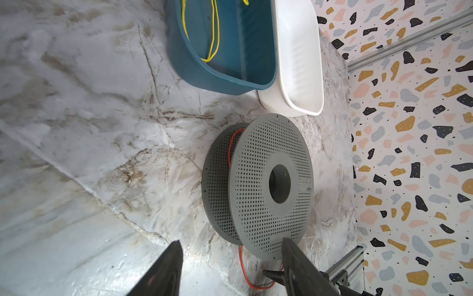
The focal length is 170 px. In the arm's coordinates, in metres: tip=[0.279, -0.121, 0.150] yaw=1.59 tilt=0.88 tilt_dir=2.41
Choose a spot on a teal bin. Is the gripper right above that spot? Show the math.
Teal bin: at (240, 70)
Spot straight below the gripper: (158, 214)
Gap right in the image ≈ 0.124 m
Gap up in the image ≈ 0.221 m
Image right, in the arm's axes = (cos(yaw), sin(yaw)) = (cos(1.59), sin(1.59)) = (-0.019, 1.000)
Image up, in the arm's axes = (-sin(yaw), cos(yaw)) = (-1.000, -0.019)
Move = gap right × image right + gap up × image up = 0.124 × (-0.019, 1.000) + 0.221 × (-1.000, -0.019) = (-0.223, 0.120) m
Goal = tip + move = (0.279, -0.121) + (-0.223, 0.120) = (0.056, -0.001) m
Length of the move = √((-0.223)² + 0.120²) = 0.253 m
Lined up (within 0.02 m)? 0.253 ≥ 0.02, so no
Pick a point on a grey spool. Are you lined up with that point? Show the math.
Grey spool: at (271, 156)
Spot straight below the gripper: (158, 214)
Gap right in the image ≈ 0.131 m
Gap up in the image ≈ 0.068 m
Image right, in the arm's axes = (cos(yaw), sin(yaw)) = (cos(1.59), sin(1.59)) = (-0.019, 1.000)
Image up, in the arm's axes = (-sin(yaw), cos(yaw)) = (-1.000, -0.019)
Move = gap right × image right + gap up × image up = 0.131 × (-0.019, 1.000) + 0.068 × (-1.000, -0.019) = (-0.070, 0.130) m
Goal = tip + move = (0.279, -0.121) + (-0.070, 0.130) = (0.209, 0.009) m
Length of the move = √((-0.070)² + 0.130²) = 0.148 m
Lined up (within 0.02 m)? 0.148 ≥ 0.02, so no
